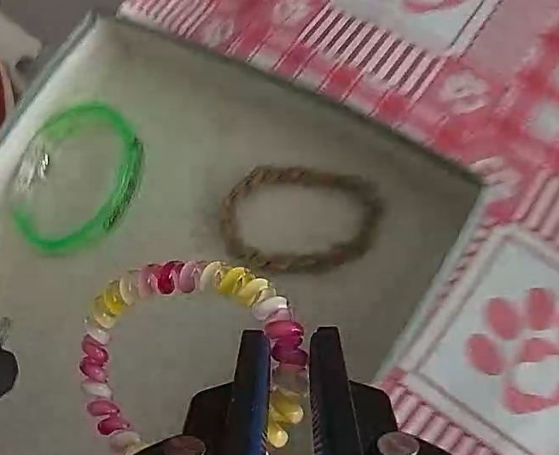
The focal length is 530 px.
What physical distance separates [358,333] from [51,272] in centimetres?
14.6

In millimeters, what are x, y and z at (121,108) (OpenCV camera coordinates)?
(-79, -59, 250)

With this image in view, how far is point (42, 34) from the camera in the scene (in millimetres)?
1108

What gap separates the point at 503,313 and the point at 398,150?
0.231 feet

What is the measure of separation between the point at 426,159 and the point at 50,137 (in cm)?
18.8

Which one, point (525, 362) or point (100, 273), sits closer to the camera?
point (525, 362)

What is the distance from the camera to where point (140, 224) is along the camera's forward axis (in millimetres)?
226

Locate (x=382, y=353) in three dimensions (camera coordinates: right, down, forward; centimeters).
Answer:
(3.6, 4.5, 18.0)

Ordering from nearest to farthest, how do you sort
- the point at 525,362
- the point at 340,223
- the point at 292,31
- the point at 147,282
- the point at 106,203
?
the point at 147,282
the point at 525,362
the point at 340,223
the point at 106,203
the point at 292,31

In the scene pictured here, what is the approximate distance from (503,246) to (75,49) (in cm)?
22.1

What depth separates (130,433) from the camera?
131 millimetres

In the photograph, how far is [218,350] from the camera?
19.8cm

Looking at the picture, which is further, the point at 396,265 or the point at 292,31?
the point at 292,31

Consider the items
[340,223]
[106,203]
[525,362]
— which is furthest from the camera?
[106,203]

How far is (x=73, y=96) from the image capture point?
0.255 meters

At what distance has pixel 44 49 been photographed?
1.090 meters

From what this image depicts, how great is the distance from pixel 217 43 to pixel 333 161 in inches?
3.95

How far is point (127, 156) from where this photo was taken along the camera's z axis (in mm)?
227

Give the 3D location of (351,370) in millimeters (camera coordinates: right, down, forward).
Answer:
(26, 51, 183)

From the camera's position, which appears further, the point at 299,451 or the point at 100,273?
the point at 100,273

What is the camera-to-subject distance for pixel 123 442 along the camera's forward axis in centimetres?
13.0

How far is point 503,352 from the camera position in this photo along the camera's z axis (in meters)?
0.174

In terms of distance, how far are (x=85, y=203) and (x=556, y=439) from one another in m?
0.226
